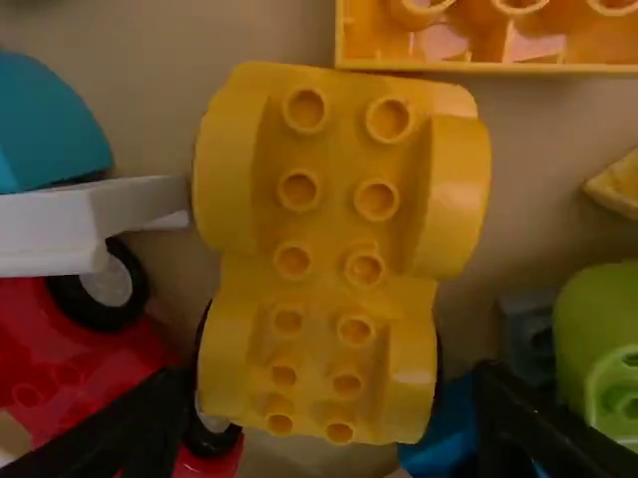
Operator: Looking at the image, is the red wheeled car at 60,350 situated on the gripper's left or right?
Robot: It's left for the red wheeled car at 60,350.
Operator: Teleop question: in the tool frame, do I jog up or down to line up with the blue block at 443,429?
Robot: It's down in the gripper's frame.
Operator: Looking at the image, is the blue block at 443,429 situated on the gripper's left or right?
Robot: It's right for the blue block at 443,429.
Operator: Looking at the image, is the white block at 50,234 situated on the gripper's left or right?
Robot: It's left for the white block at 50,234.
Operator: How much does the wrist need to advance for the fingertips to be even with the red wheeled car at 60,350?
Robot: The red wheeled car at 60,350 is 0.9 centimetres ahead.
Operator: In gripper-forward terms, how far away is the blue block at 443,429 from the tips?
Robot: I'd say 0.7 centimetres.
